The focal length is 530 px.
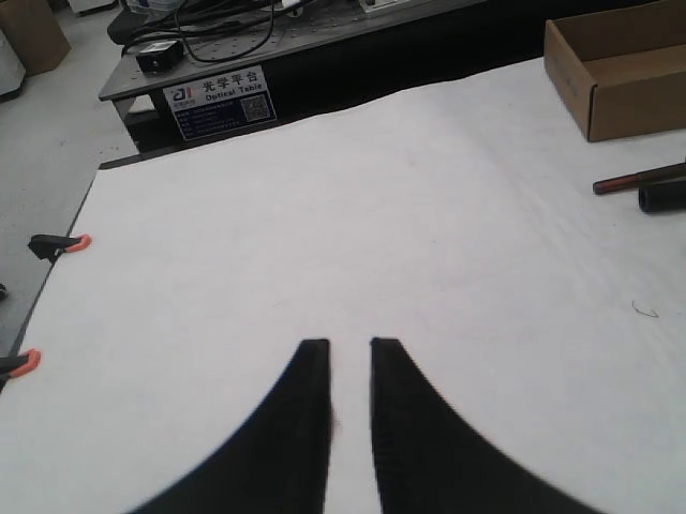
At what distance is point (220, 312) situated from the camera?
0.364m

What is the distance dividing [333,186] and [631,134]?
240 millimetres

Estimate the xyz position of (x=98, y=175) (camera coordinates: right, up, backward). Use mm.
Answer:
(-268, 64, -580)

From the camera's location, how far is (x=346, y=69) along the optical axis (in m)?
0.619

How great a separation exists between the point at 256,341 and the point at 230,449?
266 millimetres

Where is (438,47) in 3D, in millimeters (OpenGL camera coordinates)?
(108, 213, -607)

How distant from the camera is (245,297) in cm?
37.0

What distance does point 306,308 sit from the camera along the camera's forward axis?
1.143ft

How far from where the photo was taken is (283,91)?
63.3 centimetres

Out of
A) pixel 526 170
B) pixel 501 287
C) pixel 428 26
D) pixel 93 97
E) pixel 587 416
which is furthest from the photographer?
pixel 93 97

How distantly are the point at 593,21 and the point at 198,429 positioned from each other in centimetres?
49.0

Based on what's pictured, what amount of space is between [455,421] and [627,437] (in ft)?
0.661

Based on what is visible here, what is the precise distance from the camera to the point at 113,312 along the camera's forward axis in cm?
39.1

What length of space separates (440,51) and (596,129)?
248 millimetres

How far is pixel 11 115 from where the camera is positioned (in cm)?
262.1

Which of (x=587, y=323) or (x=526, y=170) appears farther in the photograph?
(x=526, y=170)

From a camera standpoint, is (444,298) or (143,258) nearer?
(444,298)

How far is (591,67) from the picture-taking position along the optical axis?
20.35 inches

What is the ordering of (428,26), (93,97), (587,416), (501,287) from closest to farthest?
(587,416), (501,287), (428,26), (93,97)

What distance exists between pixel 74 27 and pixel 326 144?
13.362 feet

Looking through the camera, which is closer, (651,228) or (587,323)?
(587,323)

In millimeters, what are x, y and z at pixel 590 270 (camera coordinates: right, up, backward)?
(148, -22, -321)

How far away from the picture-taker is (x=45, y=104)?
2634mm
